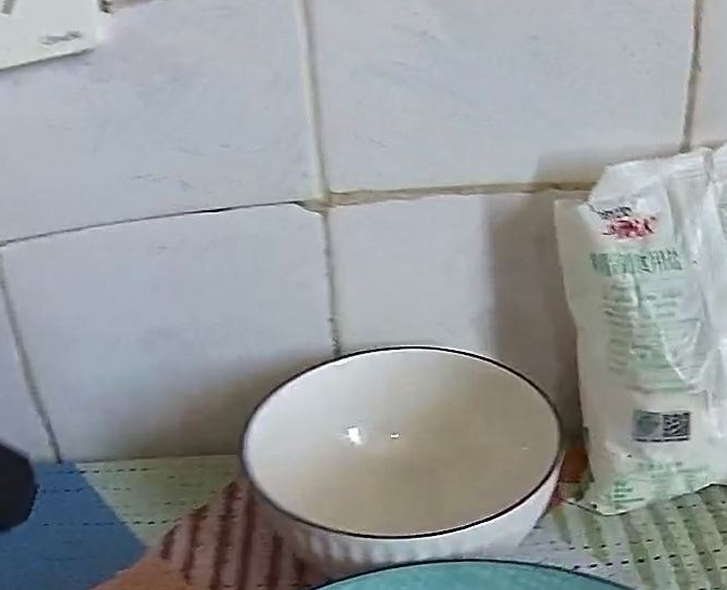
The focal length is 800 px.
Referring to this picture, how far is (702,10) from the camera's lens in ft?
0.960

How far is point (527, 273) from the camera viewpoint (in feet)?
1.144

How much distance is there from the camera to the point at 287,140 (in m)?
0.324

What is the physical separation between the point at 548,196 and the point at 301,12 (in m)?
0.126

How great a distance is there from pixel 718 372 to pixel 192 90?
237 millimetres

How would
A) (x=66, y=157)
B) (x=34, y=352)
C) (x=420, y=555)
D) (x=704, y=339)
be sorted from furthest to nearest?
(x=34, y=352)
(x=66, y=157)
(x=704, y=339)
(x=420, y=555)

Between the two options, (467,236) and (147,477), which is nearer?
(467,236)

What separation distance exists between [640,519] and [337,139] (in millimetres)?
206

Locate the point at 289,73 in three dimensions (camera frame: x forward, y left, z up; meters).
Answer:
(0.312, 0.030, 0.089)

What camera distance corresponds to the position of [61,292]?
35.5 cm

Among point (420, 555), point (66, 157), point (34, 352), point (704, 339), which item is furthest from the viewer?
point (34, 352)

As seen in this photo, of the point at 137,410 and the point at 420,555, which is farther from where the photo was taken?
the point at 137,410

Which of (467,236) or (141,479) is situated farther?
(141,479)

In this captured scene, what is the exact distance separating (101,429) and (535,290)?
0.221 metres

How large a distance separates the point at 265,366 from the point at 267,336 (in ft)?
0.052

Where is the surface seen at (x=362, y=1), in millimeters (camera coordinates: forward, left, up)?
(298, 3, 114)

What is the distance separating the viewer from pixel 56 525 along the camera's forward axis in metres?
0.352

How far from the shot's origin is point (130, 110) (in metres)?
0.318

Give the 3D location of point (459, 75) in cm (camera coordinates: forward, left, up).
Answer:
(31.1, -3.6, 8.8)

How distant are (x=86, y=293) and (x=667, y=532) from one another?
0.915 feet

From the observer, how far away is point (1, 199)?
0.334 metres

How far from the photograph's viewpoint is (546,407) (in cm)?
30.9

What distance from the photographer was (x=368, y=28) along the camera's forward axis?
30.4 cm
